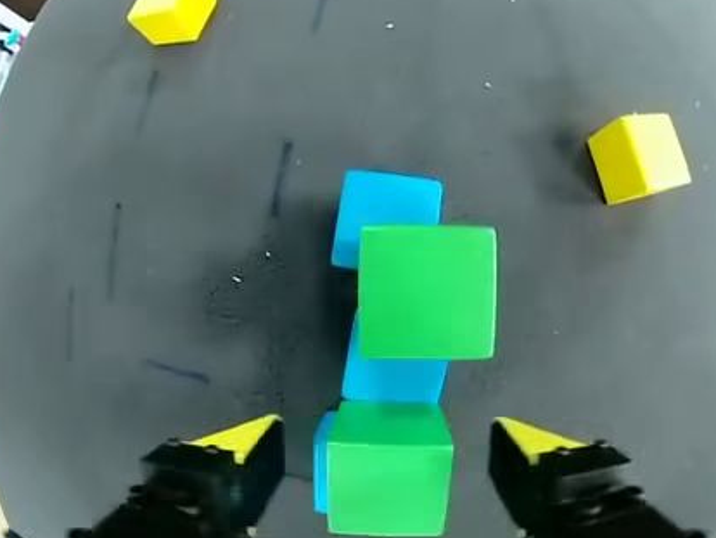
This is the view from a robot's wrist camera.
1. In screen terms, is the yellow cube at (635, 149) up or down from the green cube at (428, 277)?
up
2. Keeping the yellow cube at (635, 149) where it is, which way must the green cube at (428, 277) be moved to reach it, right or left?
right
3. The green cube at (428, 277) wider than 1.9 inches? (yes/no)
no
